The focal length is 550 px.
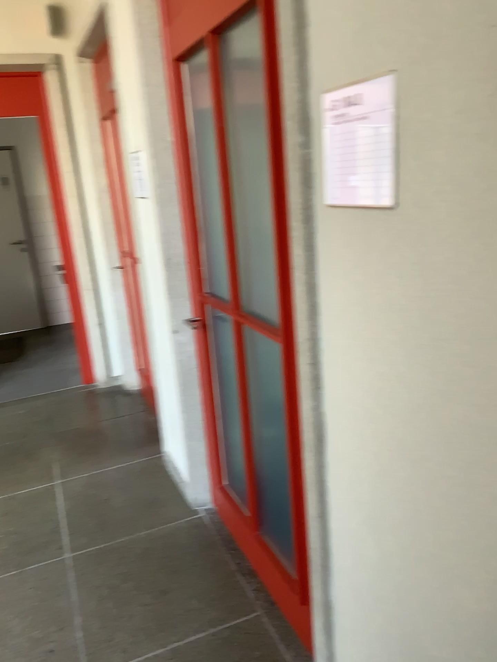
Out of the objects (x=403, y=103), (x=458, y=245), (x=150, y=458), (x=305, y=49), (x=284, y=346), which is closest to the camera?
(x=458, y=245)

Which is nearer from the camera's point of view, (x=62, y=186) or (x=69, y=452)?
(x=69, y=452)

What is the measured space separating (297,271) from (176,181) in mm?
1089

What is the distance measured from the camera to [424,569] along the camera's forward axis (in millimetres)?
1030

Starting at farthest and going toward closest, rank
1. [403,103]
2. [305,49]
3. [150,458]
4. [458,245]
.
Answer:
[150,458]
[305,49]
[403,103]
[458,245]

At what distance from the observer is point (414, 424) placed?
3.22 ft

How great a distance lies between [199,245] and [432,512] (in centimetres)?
161

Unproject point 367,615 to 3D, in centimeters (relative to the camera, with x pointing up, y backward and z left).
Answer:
(-69, -129, -28)

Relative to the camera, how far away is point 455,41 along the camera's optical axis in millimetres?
750

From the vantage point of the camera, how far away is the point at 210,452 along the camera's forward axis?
8.35 ft

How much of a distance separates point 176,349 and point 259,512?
84 cm

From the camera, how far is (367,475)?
1.18 m

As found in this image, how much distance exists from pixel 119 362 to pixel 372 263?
3.70 metres

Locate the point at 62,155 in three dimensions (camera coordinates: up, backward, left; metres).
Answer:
(1.24, -4.02, 1.36)

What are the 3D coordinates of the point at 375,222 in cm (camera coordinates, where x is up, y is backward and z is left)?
(18, -100, -23)

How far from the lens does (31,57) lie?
375cm

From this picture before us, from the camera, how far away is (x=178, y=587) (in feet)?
7.15

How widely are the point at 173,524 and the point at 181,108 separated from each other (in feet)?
6.01

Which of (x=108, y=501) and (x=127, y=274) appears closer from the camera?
(x=108, y=501)

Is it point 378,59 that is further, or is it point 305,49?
point 305,49

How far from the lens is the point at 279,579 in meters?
2.03

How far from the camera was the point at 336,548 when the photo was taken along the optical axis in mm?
1395

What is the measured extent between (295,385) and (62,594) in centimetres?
140
